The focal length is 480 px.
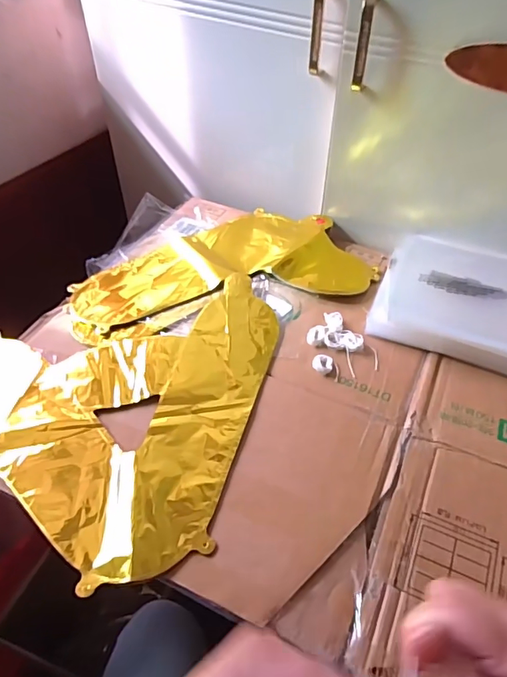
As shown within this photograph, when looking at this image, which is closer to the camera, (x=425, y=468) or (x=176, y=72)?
(x=425, y=468)

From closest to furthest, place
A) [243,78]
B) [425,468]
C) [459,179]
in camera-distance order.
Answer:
[425,468]
[459,179]
[243,78]

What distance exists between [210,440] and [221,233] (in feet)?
1.285

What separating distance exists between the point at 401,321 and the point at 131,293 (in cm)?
37.5

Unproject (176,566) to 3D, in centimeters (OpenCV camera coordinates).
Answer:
(-6.9, 20.5, 42.6)

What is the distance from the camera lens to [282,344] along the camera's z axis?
24.37 inches

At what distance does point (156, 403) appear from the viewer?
0.559m

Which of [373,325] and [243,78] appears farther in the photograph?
[243,78]

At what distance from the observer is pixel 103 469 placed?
49.2 cm

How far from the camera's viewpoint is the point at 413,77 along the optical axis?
24.43 inches

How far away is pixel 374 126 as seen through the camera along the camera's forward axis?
0.682 meters

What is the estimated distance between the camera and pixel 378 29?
60.5 centimetres

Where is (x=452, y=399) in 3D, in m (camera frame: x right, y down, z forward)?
(0.239, 0.074, 0.564)

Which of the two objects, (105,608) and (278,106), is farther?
(105,608)

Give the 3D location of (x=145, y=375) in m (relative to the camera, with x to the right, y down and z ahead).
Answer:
(-0.127, 0.045, 0.575)

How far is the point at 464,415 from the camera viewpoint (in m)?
0.548

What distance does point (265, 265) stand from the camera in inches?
28.50

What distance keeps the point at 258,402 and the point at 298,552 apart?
176 mm

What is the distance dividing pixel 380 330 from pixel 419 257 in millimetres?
169

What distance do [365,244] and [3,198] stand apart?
30.43 inches

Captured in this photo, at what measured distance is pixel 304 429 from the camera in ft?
1.720

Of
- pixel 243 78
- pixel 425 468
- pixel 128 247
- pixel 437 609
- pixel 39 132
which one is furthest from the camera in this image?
pixel 39 132

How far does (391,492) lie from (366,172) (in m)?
0.472
